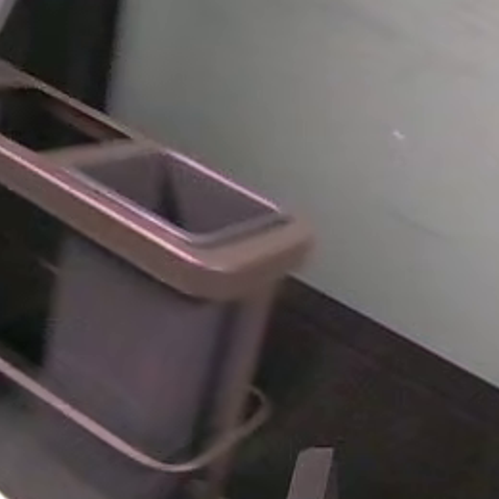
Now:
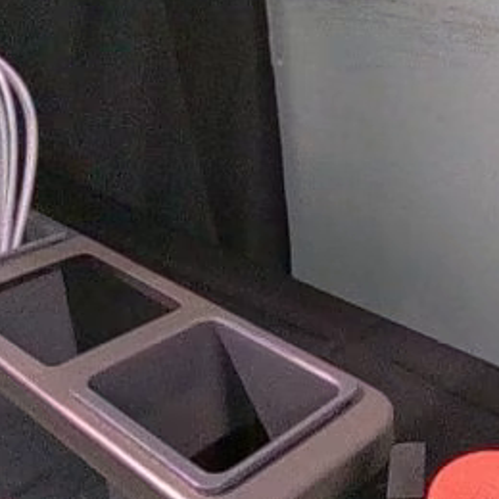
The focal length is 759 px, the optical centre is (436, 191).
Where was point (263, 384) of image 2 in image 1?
[202, 209]
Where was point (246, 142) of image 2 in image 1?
[76, 64]
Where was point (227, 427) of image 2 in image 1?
hidden
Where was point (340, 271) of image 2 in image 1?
hidden
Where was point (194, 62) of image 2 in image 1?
out of view
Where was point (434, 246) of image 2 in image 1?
hidden
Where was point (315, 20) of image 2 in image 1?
out of view
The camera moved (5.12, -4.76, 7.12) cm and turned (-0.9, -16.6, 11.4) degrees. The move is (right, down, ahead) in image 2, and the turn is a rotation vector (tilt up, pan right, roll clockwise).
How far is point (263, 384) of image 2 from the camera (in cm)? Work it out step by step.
In image 1: (202, 209)
Lens distortion: small
Corrected for the turn = (202, 209) rotated by (0.9, 16.6, -11.4) degrees = (434, 219)
Shift in x = 434 - 263 = 171 px
Pixels from centre = 434 - 436 = -2 px
Depth = (focal length * move right - pixels from centre * move ahead) / shift = (759 * 5.12 - (-2) * 7.12) / 171 = (3886.08 - (-14.24)) / 171 = 3900.32 / 171 = 22.8 cm
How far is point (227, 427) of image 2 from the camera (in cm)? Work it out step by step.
In image 1: hidden, so can't triangulate
Estimated depth ~ 25.1 cm
